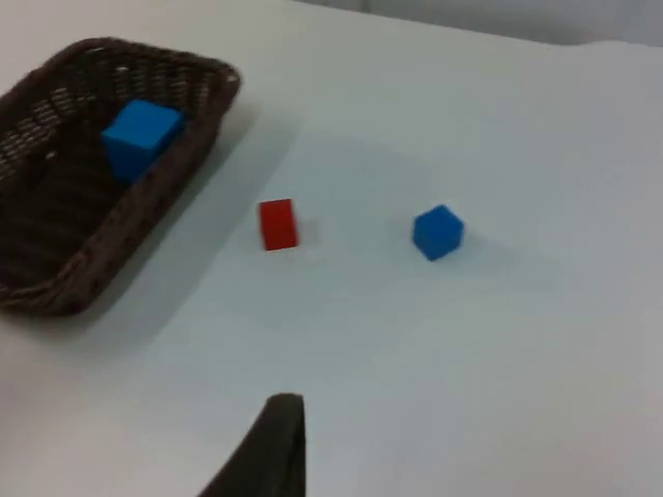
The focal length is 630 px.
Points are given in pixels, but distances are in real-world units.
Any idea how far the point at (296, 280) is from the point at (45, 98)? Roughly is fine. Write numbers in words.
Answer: Thirty-one centimetres.
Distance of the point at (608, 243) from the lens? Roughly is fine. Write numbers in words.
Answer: Fifty-one centimetres.
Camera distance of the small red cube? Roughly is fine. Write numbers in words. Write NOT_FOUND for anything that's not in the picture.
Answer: Fifty-one centimetres.
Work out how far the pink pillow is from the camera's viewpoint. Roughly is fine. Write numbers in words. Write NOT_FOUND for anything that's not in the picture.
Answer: NOT_FOUND
